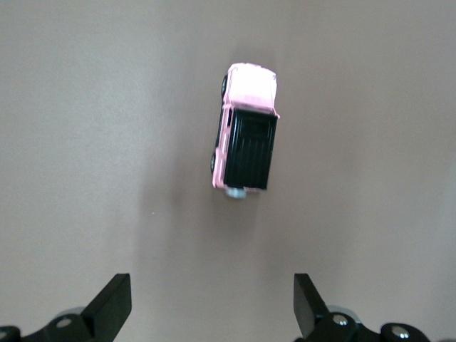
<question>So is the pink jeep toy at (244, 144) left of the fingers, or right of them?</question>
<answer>right</answer>
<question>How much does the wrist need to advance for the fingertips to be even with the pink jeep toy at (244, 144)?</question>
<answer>8.7 centimeters</answer>
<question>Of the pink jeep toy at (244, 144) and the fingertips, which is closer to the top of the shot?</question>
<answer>the pink jeep toy at (244, 144)</answer>
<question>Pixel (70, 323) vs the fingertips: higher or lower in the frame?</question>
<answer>lower</answer>
